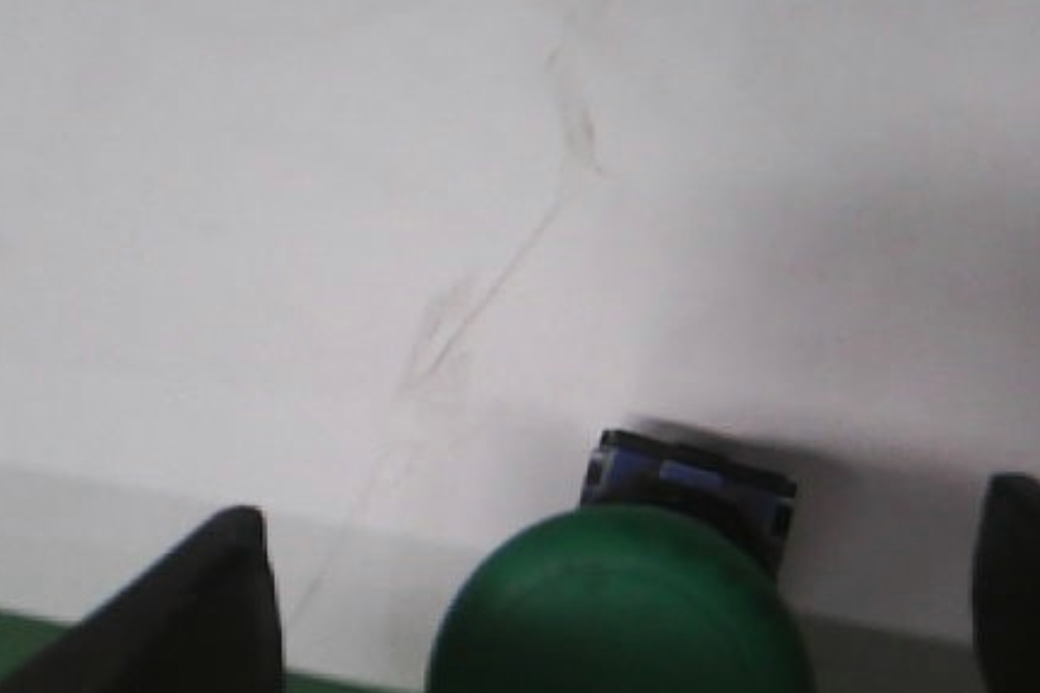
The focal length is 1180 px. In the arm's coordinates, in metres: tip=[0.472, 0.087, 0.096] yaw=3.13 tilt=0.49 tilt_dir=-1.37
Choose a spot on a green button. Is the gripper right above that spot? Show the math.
Green button: at (624, 684)
Going straight down, the gripper lands at: (645, 582)
Gap right in the image ≈ -0.002 m
Gap up in the image ≈ -0.009 m
Image right, in the arm's axes = (cos(yaw), sin(yaw)) = (cos(3.13), sin(3.13)) = (-1.000, 0.012)
Image up, in the arm's axes = (-sin(yaw), cos(yaw)) = (-0.012, -1.000)
Move = gap right · image right + gap up · image up = -0.002 · (-1.000, 0.012) + (-0.009) · (-0.012, -1.000) = (0.002, 0.009) m
New position = tip + move = (0.472, 0.087) + (0.002, 0.009) = (0.474, 0.096) m
Distance to move = √(0.002² + 0.009²) = 0.009 m
Lined up (within 0.02 m)? 0.009 < 0.02, so yes
